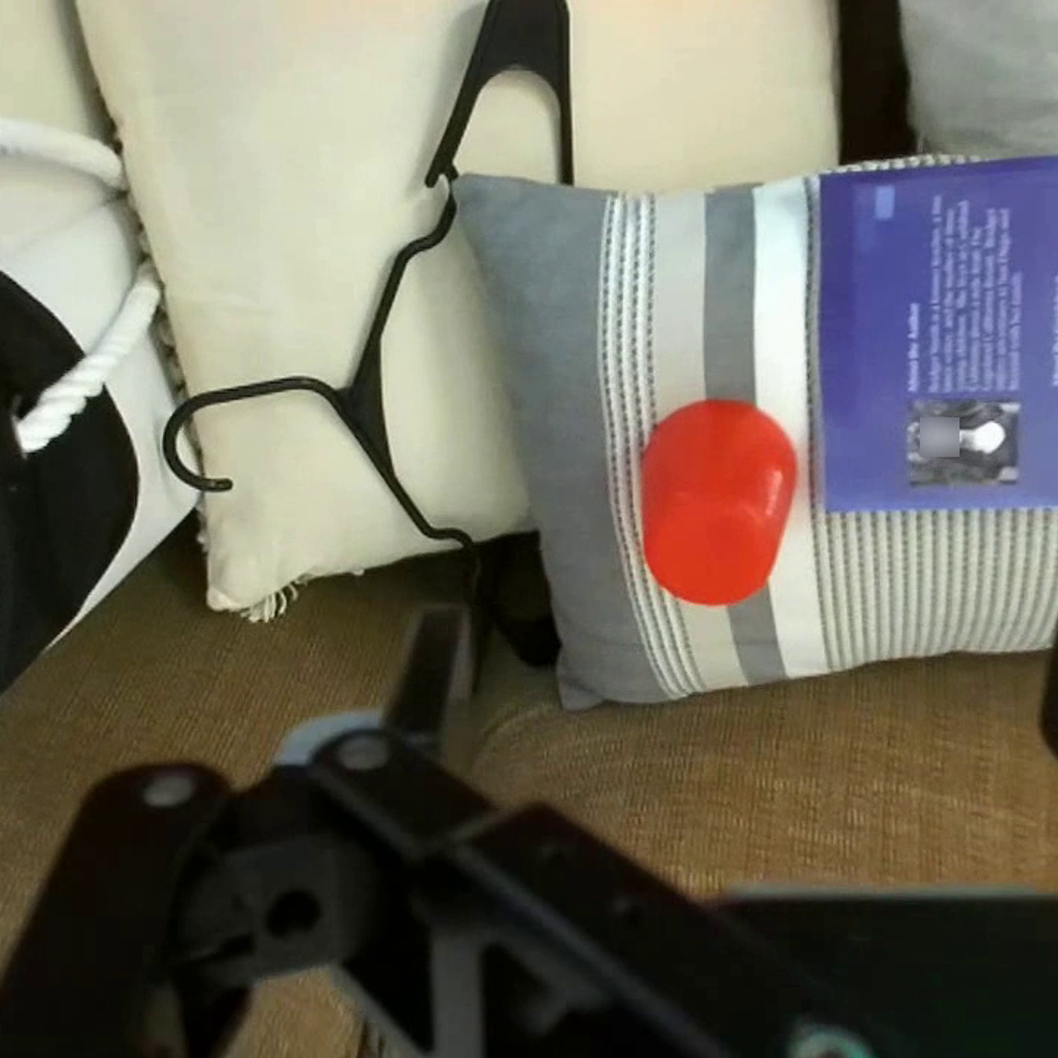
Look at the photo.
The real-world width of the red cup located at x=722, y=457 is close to 0.07 meters.
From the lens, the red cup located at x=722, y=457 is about 0.48 meters away.
